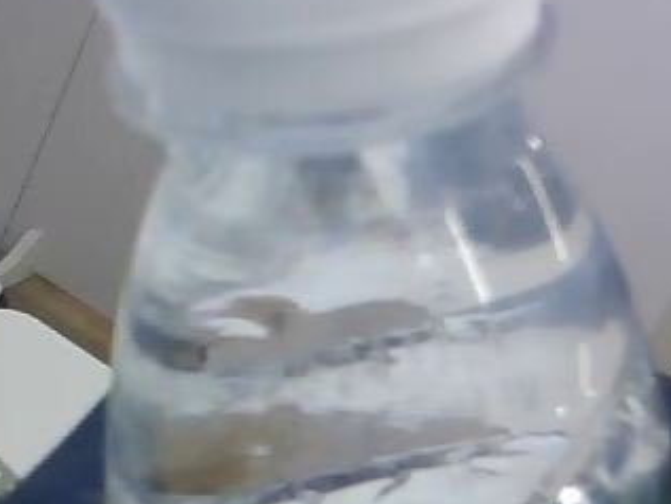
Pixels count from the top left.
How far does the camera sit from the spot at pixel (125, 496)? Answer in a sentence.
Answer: The picture puts the spot at pixel (125, 496) at a depth of 0.090 m.
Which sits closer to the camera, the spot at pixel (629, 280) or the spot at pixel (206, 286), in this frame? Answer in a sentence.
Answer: Of the two, the spot at pixel (629, 280) and the spot at pixel (206, 286), the one nearest the camera is the spot at pixel (206, 286).
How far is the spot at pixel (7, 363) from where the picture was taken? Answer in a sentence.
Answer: In this image, the depth of the spot at pixel (7, 363) is roughly 0.762 m.
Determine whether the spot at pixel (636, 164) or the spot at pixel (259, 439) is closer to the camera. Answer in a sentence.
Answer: Between the spot at pixel (636, 164) and the spot at pixel (259, 439), the one that comes first in depth is the spot at pixel (259, 439).
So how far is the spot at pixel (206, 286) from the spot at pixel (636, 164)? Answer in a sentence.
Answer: The Euclidean distance from the spot at pixel (206, 286) to the spot at pixel (636, 164) measures 1.481 m.
